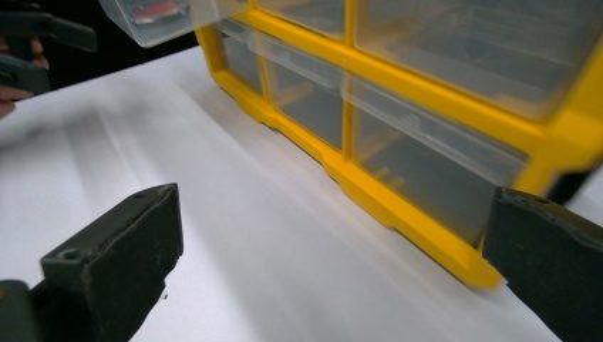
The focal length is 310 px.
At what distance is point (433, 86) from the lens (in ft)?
0.517

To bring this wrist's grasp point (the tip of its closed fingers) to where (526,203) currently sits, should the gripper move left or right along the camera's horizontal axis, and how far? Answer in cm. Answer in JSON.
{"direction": "right", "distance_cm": 4.8}

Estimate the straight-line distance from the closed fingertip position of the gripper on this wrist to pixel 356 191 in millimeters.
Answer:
139

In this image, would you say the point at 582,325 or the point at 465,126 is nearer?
the point at 582,325

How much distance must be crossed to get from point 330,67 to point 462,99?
93mm

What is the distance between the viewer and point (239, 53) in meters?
0.341

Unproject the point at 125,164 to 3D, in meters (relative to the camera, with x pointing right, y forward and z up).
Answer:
(-0.181, 0.319, 0.008)

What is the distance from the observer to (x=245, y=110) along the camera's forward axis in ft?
1.199

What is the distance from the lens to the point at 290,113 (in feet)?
0.997

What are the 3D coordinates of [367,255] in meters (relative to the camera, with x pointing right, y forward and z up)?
(0.048, 0.222, -0.060)

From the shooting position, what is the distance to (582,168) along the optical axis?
11.7cm

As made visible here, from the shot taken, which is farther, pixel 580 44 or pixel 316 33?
pixel 316 33

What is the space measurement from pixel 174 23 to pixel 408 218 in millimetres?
232

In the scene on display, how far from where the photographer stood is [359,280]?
209 millimetres

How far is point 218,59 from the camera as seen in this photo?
0.394 metres

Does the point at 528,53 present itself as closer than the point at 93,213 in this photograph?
Yes

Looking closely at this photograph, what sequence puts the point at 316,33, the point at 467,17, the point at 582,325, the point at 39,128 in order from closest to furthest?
the point at 582,325 → the point at 467,17 → the point at 316,33 → the point at 39,128

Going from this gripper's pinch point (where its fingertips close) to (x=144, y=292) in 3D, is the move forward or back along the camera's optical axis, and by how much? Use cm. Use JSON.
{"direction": "back", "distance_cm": 4.1}

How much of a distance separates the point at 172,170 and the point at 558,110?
29.5 cm

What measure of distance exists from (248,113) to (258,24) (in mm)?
116

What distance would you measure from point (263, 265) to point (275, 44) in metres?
0.174

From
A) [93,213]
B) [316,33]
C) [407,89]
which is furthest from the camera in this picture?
[93,213]

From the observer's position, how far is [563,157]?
0.118 metres

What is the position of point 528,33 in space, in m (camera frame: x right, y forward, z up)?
(0.088, 0.118, 0.053)

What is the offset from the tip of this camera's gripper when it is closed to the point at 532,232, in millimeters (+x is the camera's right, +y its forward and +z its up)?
(48, -38, -7)

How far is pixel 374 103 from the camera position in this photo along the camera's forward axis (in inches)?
7.44

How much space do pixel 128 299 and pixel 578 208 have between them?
300 mm
